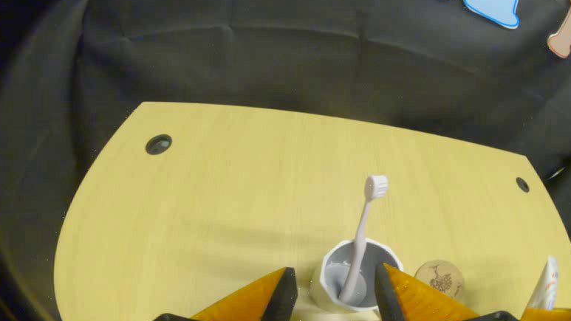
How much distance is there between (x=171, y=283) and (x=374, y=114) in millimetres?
595

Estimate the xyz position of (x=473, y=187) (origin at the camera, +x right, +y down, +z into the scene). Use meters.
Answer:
(0.412, 0.067, 0.398)

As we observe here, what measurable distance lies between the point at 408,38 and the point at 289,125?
1.196 feet

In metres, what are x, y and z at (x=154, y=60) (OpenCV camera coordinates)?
(-0.388, -0.319, 0.542)

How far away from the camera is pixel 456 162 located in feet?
1.497

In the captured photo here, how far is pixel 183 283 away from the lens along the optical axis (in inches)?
9.53

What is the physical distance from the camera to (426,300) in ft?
0.273

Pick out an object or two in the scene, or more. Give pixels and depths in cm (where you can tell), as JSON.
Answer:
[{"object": "coaster", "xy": [440, 279], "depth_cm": 25.0}, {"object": "cup", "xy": [353, 280]}, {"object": "toothbrush", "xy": [359, 247]}]

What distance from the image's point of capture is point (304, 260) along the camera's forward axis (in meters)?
0.283

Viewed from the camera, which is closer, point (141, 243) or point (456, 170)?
point (141, 243)

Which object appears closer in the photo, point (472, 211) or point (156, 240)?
point (156, 240)

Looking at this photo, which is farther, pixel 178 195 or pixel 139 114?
pixel 139 114

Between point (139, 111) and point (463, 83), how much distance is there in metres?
0.830

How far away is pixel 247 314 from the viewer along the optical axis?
9.1cm

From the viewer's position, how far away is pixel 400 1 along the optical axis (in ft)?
1.188

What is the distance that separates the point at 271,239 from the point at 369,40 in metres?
0.501

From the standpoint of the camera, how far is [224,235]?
0.995ft

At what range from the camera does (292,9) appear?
0.426 meters
